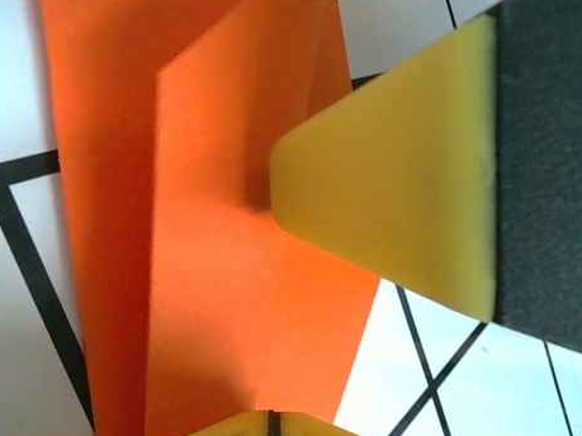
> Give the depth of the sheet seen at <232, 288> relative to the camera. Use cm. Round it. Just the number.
10
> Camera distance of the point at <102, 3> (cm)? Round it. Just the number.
10
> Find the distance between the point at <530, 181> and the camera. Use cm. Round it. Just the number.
6
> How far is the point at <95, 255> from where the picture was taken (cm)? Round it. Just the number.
9
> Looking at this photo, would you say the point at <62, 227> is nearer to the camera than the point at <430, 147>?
no
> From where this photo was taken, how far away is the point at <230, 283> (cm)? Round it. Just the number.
10
